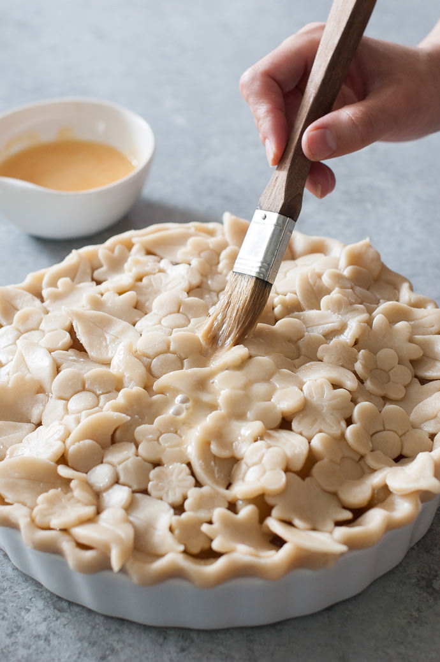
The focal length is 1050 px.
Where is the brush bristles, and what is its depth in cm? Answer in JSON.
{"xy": [236, 311], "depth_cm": 58.4}
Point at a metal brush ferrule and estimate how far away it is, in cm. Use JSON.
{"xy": [264, 245], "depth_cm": 59.4}
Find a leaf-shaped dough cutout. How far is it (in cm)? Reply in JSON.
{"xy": [171, 240], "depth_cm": 66.8}
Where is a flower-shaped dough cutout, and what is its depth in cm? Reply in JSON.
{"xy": [385, 432], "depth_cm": 55.6}
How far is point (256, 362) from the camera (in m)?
0.57
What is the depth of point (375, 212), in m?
0.84
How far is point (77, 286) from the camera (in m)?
0.64
